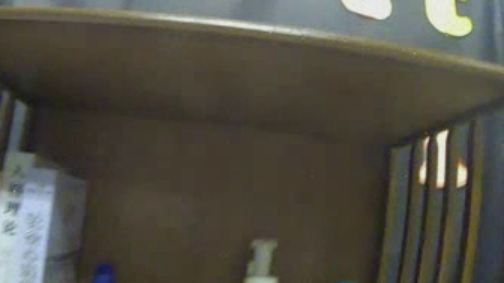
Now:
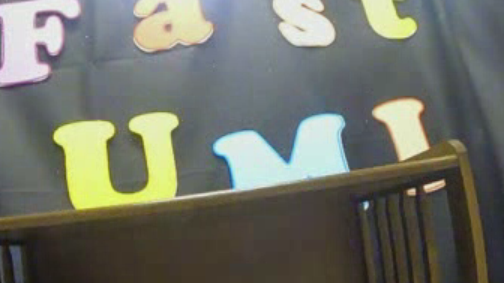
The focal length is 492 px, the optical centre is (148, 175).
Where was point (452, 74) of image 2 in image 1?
hidden
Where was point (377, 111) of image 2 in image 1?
hidden
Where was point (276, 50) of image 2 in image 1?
[329, 9]
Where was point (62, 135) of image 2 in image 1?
hidden
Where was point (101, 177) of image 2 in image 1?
hidden
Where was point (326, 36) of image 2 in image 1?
[381, 10]
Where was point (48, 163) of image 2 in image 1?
hidden
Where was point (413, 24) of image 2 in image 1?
[469, 25]
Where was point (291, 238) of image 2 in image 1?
[316, 168]
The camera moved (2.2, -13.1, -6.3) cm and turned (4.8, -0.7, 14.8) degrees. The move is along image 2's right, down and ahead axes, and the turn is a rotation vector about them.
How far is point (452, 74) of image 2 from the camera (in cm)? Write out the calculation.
Same point in image 1: hidden, so can't triangulate
Estimated depth ≈ 133.4 cm
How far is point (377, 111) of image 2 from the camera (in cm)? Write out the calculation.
Same point in image 1: hidden, so can't triangulate
Estimated depth ≈ 133.0 cm
